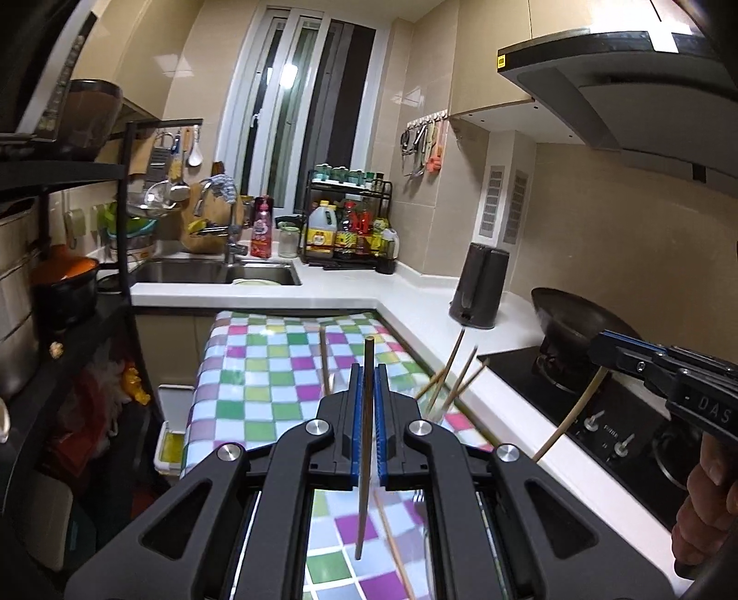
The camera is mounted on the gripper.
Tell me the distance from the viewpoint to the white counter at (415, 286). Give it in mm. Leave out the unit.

1137

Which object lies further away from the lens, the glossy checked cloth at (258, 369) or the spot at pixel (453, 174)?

spot at pixel (453, 174)

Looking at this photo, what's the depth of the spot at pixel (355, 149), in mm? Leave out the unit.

1337

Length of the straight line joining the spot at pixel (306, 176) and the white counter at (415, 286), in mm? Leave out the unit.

785

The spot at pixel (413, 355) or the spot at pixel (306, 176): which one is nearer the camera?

spot at pixel (413, 355)

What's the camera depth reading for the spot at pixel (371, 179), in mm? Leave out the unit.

1255

